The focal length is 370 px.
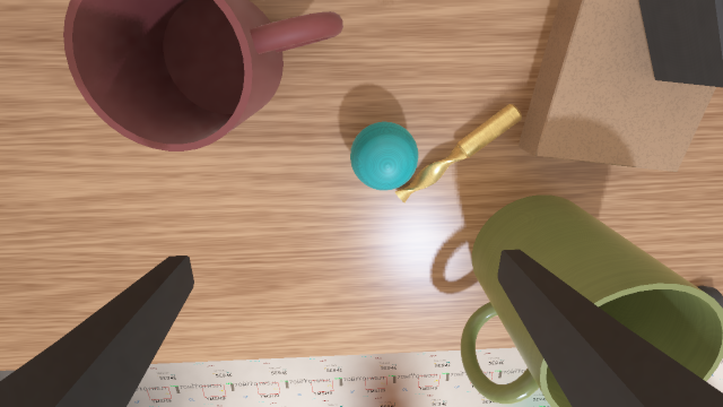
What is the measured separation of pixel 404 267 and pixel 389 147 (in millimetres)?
107

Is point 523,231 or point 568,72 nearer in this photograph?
point 568,72

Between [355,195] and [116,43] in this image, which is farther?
[355,195]

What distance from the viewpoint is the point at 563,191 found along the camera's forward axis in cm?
25.4

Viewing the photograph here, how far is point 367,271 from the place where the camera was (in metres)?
0.272

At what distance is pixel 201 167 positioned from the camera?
23.7cm

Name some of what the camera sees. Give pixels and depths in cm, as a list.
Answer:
- mug (181, 63): 20.9 cm
- box (608, 93): 20.5 cm
- ball (384, 156): 19.9 cm

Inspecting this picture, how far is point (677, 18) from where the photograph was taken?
171mm

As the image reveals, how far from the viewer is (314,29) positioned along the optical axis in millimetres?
150

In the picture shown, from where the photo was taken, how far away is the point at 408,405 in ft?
4.322

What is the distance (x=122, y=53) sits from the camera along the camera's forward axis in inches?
6.64

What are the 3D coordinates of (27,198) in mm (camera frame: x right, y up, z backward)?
(-215, 3, -240)

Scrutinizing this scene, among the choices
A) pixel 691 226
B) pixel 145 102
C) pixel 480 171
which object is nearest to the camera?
pixel 145 102

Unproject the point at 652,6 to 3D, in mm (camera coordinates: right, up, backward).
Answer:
(141, 95, -180)

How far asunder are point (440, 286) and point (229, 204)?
0.531ft

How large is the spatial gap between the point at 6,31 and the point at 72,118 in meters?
0.052

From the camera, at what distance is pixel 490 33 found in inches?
8.41

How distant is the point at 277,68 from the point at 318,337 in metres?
0.202
